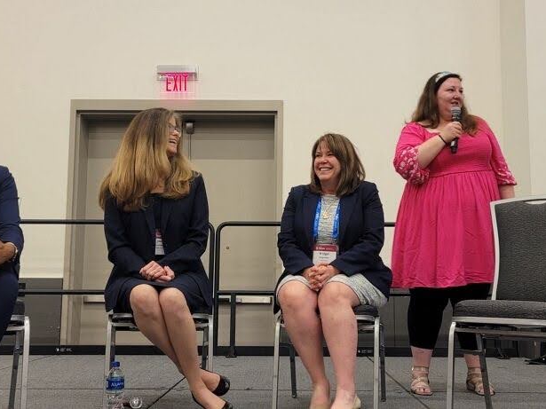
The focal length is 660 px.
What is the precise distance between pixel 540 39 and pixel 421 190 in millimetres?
2436

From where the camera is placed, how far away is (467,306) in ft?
6.72

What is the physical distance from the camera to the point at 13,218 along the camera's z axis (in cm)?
242

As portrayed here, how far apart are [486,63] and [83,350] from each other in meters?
3.55

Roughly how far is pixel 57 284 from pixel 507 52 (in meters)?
3.69

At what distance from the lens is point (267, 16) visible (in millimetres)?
5022

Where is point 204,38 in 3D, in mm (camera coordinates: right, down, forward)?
(-521, -1267, 5021)

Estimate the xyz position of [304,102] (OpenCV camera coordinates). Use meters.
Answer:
(0.24, -0.77, 4.95)

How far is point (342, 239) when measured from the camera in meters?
2.45

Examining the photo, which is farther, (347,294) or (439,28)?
(439,28)

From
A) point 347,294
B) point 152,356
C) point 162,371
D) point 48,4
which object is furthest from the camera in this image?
point 48,4

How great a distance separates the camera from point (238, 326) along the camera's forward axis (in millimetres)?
4964

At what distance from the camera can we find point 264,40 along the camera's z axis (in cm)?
501

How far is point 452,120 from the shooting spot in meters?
2.64

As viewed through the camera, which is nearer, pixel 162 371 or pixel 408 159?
pixel 408 159

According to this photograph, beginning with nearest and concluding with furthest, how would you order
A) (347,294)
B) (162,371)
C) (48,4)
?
(347,294) → (162,371) → (48,4)

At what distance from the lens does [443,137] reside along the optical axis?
8.25 ft

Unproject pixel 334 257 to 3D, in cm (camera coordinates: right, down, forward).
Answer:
(23, 20, 244)

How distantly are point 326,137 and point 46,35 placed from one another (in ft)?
10.9

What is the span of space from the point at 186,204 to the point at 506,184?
52.0 inches

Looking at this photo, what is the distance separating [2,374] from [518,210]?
2679 millimetres

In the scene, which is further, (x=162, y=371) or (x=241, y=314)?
(x=241, y=314)

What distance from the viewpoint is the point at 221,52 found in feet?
16.4
